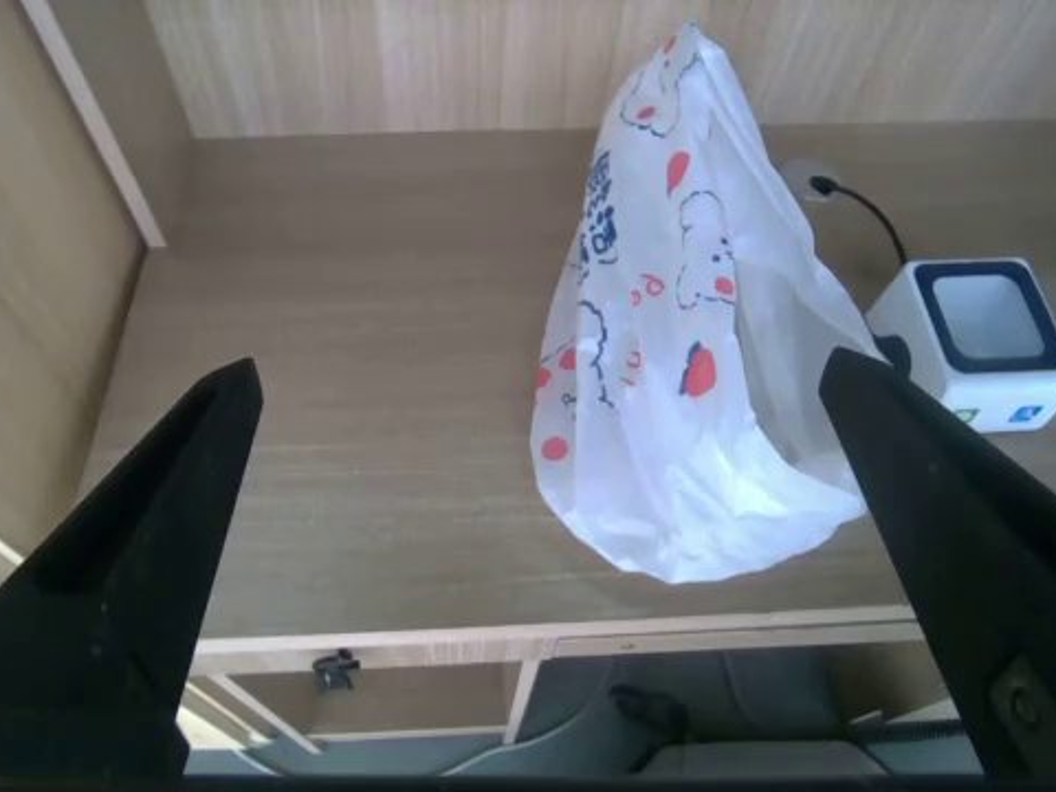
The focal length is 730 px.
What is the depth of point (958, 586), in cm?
9.0
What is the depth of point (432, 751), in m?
1.065
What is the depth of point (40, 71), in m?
0.471
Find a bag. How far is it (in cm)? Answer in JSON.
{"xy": [691, 328], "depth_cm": 39.0}
